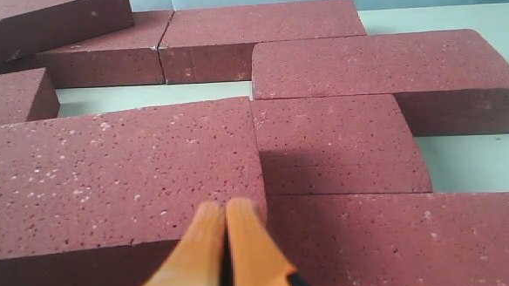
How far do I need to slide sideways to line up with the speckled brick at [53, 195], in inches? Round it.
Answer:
left: 4
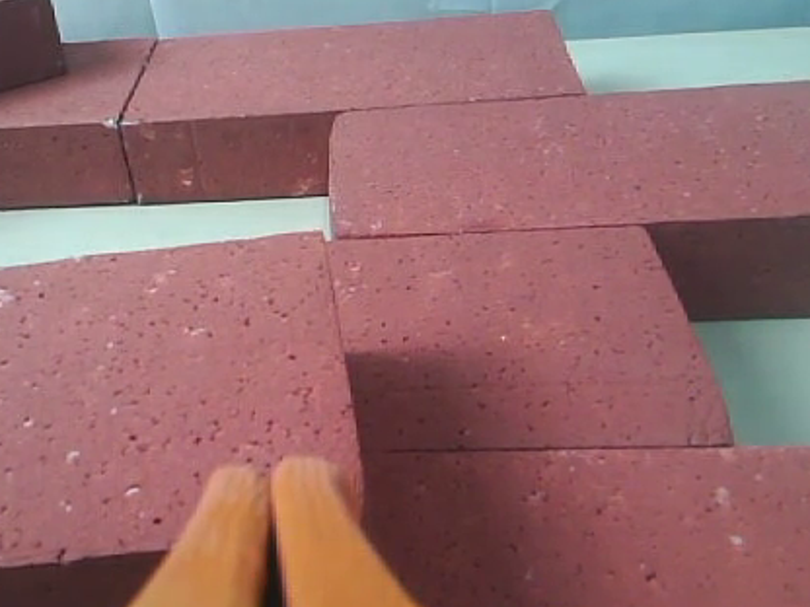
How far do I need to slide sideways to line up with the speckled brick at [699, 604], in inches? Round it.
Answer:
right: 4
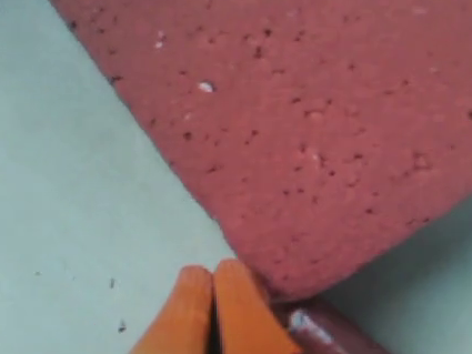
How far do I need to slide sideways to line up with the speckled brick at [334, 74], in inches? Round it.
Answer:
right: 1
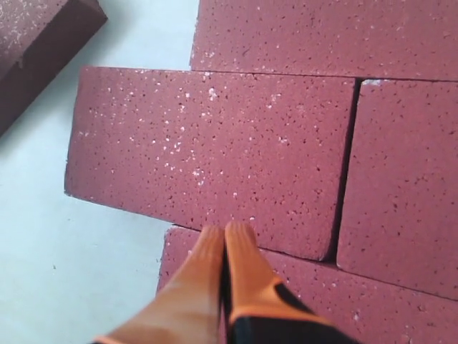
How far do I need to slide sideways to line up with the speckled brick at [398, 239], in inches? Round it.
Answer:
right: 4
